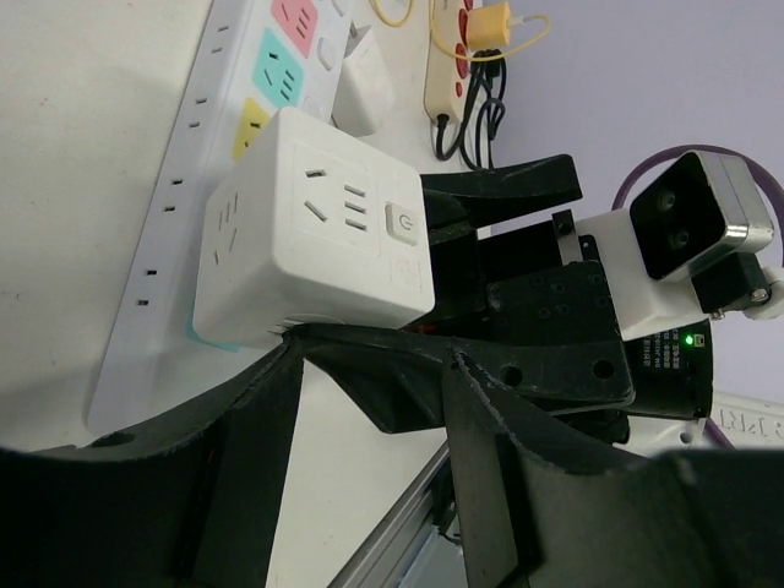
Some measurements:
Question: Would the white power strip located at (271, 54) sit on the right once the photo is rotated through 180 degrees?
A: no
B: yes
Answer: B

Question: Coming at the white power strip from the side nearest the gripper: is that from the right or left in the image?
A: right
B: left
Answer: A

